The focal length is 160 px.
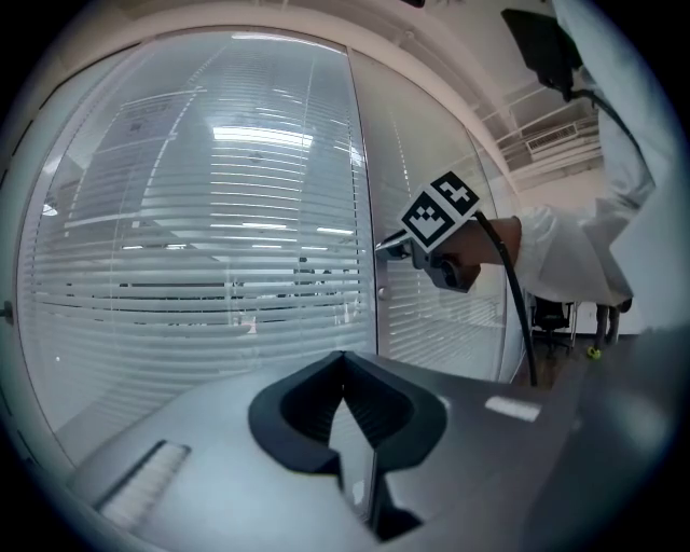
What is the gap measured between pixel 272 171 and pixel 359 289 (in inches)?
11.38

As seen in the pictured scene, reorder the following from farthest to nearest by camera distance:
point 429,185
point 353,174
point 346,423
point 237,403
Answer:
point 353,174, point 346,423, point 237,403, point 429,185

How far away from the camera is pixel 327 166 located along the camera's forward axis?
12.41 inches

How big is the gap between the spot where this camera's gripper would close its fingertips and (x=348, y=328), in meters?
0.204

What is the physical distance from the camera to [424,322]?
39.7 centimetres

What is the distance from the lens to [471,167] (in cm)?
67.0

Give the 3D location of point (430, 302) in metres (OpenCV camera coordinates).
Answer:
(0.238, 0.076, 0.412)

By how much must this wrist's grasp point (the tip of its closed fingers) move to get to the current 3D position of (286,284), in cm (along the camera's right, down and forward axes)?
(-10.6, -3.8, 15.7)

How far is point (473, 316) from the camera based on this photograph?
1.716 ft

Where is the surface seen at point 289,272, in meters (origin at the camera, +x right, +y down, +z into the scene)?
(-0.093, -0.005, 0.270)

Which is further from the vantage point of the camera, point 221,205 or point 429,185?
point 221,205

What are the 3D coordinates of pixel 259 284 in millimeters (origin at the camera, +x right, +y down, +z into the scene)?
(-138, 15, 248)

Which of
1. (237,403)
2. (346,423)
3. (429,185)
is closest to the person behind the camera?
(429,185)

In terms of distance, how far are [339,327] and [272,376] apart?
0.488ft

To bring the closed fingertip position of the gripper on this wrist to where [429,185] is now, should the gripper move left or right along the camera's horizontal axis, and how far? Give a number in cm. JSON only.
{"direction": "right", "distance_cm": 8.7}

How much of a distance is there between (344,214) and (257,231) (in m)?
0.172

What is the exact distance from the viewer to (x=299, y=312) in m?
0.272

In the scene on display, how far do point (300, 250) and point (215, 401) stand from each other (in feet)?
0.979

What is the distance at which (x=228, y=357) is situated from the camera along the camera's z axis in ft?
0.704

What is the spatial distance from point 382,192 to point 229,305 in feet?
1.315

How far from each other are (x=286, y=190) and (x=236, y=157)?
0.123 meters

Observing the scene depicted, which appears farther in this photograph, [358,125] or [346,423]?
[358,125]

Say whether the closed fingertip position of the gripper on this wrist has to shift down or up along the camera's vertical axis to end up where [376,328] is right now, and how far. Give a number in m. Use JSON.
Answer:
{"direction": "down", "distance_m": 0.061}

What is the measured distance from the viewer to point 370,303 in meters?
0.331

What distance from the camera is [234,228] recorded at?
236 mm

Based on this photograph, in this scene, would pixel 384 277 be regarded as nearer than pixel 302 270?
No

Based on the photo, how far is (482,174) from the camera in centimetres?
74.1
